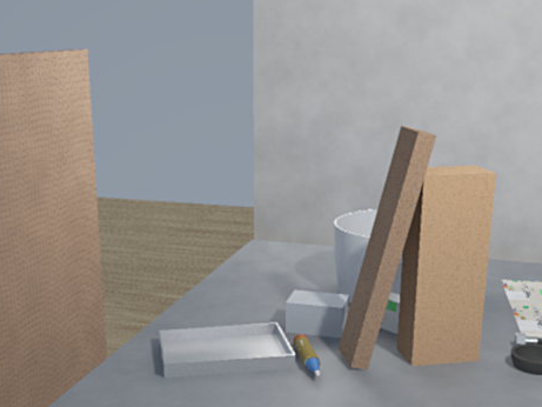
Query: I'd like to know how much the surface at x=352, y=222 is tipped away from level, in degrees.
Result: 89°
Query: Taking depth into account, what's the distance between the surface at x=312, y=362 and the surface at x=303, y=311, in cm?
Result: 11.2 cm
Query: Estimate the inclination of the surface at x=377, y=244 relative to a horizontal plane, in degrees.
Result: 77°
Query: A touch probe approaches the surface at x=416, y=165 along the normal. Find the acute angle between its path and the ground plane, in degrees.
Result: 1°
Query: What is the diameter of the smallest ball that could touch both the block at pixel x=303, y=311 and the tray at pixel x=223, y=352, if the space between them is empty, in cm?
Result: 1.3 cm
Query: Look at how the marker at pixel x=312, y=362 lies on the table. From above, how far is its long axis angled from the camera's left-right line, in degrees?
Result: 81°
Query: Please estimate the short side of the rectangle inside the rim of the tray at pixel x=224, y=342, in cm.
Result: 9.1 cm
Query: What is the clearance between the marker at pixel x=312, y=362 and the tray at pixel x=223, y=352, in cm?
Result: 0.8 cm
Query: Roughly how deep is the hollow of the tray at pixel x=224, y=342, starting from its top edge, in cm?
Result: 1.4 cm
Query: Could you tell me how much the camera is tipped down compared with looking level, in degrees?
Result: 13°
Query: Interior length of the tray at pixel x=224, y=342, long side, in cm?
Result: 13.4 cm
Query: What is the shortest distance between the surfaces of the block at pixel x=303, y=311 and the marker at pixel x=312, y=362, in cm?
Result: 3.7 cm
